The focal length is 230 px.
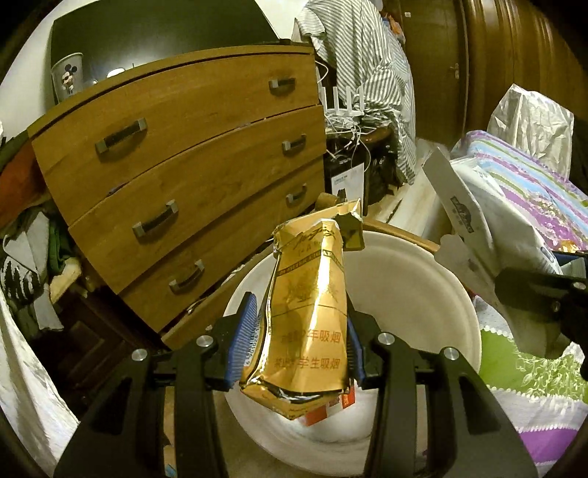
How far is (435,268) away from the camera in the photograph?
0.691 ft

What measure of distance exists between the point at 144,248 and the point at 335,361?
463 mm

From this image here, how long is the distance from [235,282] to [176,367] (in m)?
0.620

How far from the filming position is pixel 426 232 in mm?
1032

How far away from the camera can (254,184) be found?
0.586 m

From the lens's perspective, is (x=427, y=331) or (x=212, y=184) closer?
(x=427, y=331)

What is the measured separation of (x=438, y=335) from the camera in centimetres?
20.1

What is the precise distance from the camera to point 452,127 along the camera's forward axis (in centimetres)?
179.2

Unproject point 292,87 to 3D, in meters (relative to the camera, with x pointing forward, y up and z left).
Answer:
(0.548, 0.456, 0.010)

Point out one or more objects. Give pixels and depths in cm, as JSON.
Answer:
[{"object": "crumpled gold cigarette pack", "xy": [309, 313], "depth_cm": 8.1}, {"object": "white bucket", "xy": [423, 294], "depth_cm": 22.8}]

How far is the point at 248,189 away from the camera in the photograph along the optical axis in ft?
1.885

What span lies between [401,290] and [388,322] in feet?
0.206

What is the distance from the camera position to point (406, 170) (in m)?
1.278

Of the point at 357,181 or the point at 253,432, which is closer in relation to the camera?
the point at 253,432

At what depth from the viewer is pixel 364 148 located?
0.901 meters

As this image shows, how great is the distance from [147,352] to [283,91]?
66.5 cm

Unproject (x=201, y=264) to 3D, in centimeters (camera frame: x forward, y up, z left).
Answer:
(54.4, -5.6, 24.1)

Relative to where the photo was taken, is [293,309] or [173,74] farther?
[173,74]
